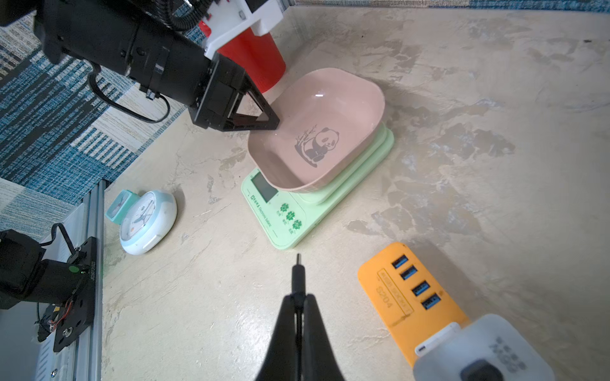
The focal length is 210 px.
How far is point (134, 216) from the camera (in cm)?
37.4
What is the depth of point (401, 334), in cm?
15.3
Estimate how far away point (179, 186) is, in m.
0.43
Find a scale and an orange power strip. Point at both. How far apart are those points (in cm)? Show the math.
Scale: pixel (289, 213), depth ≈ 26.8 cm
Orange power strip: pixel (416, 307), depth ≈ 15.6 cm
Offset in the image plane ≈ 11.2 cm
Depth offset = 26.8 - 15.6 = 11.2 cm
Distance = √(offset in the image plane² + depth offset²) = √(11.2² + 11.2²) = 15.8 cm
